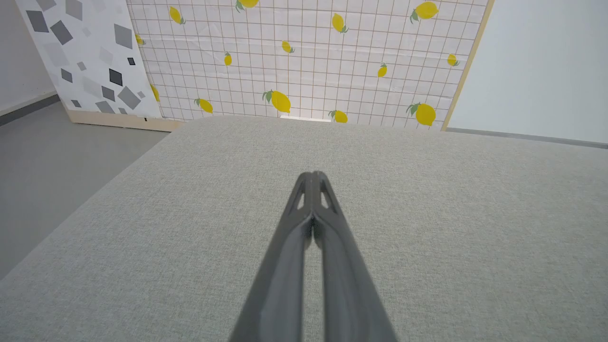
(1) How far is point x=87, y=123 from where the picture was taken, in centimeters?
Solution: 118.4 cm
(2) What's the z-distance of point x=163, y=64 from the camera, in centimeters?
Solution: 94.2 cm
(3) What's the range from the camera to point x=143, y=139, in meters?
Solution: 1.100 m
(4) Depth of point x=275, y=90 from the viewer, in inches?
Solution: 37.3 in
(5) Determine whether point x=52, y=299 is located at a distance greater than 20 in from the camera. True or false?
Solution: false
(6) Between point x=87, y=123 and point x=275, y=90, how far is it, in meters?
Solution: 1.062 m
